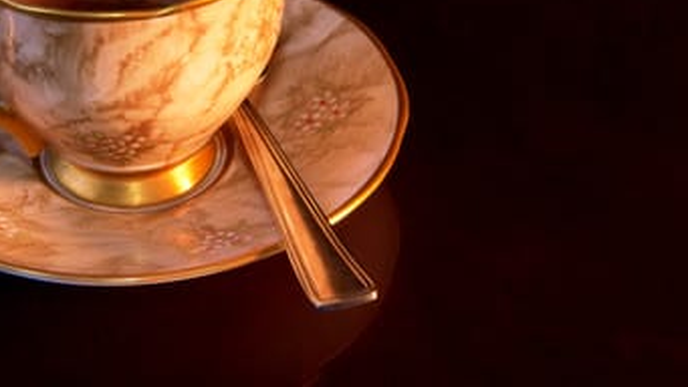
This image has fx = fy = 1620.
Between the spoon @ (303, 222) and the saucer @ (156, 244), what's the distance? 3.7 cm.
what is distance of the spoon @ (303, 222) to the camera 38.8 cm.
